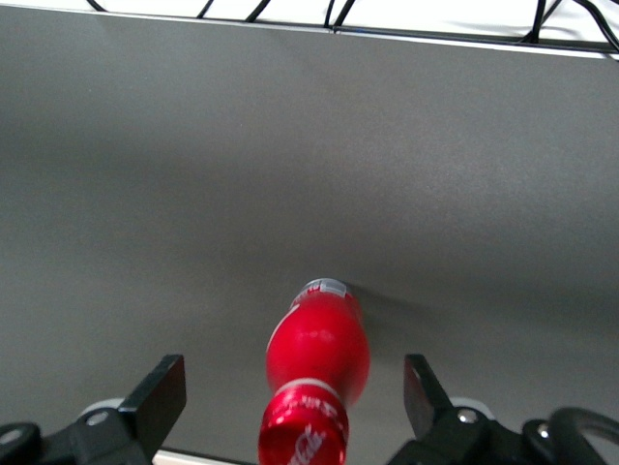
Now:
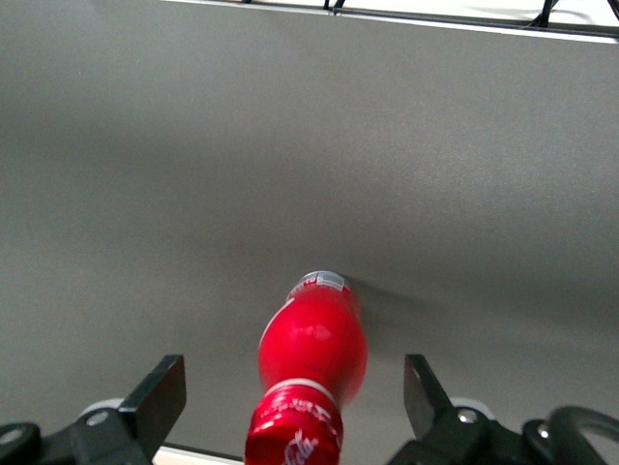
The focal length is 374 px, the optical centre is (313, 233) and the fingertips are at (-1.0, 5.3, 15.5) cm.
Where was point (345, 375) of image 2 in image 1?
[350, 376]
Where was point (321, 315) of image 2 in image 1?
[325, 320]
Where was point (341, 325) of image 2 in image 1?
[345, 329]
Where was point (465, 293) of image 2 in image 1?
[465, 298]
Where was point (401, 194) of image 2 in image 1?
[400, 203]
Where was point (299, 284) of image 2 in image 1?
[303, 291]
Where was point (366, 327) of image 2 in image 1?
[368, 332]
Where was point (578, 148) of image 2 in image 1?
[570, 158]
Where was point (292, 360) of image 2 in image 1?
[299, 361]
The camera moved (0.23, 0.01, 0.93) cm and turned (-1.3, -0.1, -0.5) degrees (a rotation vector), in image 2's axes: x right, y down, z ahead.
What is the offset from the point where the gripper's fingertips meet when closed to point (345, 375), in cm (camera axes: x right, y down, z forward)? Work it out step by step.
Same point in image 1: (350, 376)
Lens distortion: small
With the camera's turn undone = (350, 376) rotated by (1.3, 0.1, 0.5) degrees = (349, 367)
Shift in y = 367 - 375 = -8 px, too small to triangulate
Estimated depth ≈ 14.0 cm
Right of the camera = (x - centre x) · depth / focal length = (345 - 313) · 14.0 / 374 = 1.2 cm
Down from the camera = (y - centre y) · depth / focal length = (375 - 233) · 14.0 / 374 = 5.3 cm
Offset = (right, down, depth) - fingertips = (1.2, 5.3, 14.0) - (-1.0, 5.3, 15.5) = (2.2, 0.0, -1.5) cm
Between the fingers? maybe
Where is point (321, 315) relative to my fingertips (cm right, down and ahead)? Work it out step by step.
Same point in image 1: (325, 320)
Lens distortion: small
With the camera's turn undone = (325, 320) rotated by (1.3, 0.1, 0.5) degrees = (325, 311)
Shift in x = 325 - 321 = 4 px, too small to triangulate
Estimated depth ≈ 15.5 cm
Right of the camera = (x - centre x) · depth / focal length = (321 - 313) · 15.5 / 374 = 0.3 cm
Down from the camera = (y - centre y) · depth / focal length = (315 - 233) · 15.5 / 374 = 3.4 cm
Offset = (right, down, depth) - fingertips = (0.3, 3.4, 15.5) - (-1.0, 5.3, 15.5) = (1.3, -1.9, 0.0) cm
Between the fingers? no
